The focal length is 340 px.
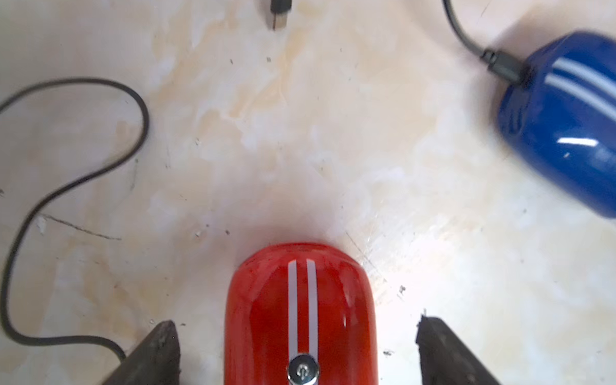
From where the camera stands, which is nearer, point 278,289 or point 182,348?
point 278,289

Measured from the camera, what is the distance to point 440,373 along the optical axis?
0.09 metres

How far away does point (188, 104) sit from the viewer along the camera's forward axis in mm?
144

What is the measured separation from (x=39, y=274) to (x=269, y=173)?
0.342ft

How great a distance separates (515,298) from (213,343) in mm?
133

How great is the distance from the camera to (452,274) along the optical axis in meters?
0.16

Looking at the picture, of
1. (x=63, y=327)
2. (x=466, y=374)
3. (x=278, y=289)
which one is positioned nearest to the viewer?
(x=466, y=374)

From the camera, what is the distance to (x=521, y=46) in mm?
155

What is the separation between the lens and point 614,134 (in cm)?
12.7

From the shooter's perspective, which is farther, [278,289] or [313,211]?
[313,211]

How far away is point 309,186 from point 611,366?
0.505ft

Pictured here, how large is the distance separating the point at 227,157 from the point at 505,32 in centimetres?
13.5

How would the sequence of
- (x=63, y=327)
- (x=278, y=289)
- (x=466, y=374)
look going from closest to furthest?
(x=466, y=374), (x=278, y=289), (x=63, y=327)

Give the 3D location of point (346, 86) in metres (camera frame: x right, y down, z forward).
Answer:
(0.017, -0.044, 0.149)

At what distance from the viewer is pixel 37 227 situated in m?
0.14

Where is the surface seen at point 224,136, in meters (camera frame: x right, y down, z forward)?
(-0.036, -0.023, 0.146)

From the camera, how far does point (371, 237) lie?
0.15 meters

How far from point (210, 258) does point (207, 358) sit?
39 mm

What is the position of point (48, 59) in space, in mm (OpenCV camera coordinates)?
(-111, -53, 137)

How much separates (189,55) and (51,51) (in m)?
0.06

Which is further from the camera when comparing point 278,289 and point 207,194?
point 207,194

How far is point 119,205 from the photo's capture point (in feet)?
0.47

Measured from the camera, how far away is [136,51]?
0.14 meters
